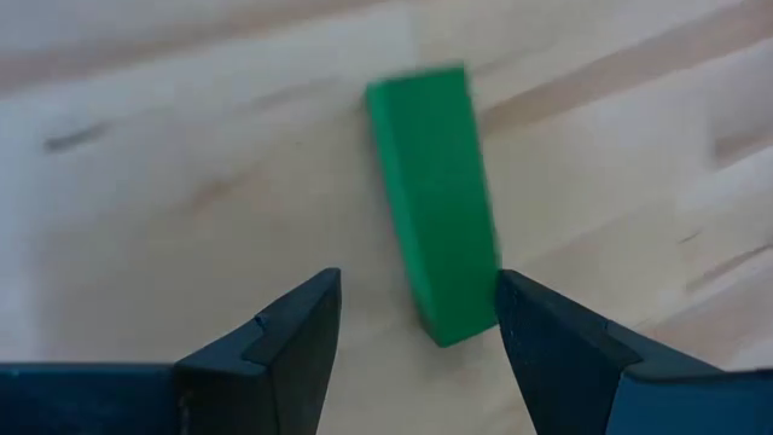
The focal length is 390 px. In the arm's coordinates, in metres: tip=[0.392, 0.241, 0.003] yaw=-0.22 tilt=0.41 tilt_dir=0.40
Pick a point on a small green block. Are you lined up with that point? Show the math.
Small green block: pixel (436, 198)
Going straight down, the gripper lands at: (425, 289)
Error right in the image ≈ 0.003 m
Error up in the image ≈ 0.025 m
Image right, in the arm's axes = (cos(yaw), sin(yaw)) = (cos(-0.22), sin(-0.22)) = (0.976, -0.218)
Image up, in the arm's axes = (-sin(yaw), cos(yaw)) = (0.218, 0.976)
Move = error right · image right + error up · image up = 0.003 · (0.976, -0.218) + 0.025 · (0.218, 0.976) = (0.008, 0.024) m
Goal = tip + move = (0.392, 0.241) + (0.008, 0.024) = (0.400, 0.265) m
Length of the move = √(0.008² + 0.024²) = 0.025 m
Lined up (within 0.02 m)? 0.025 ≥ 0.02, so no
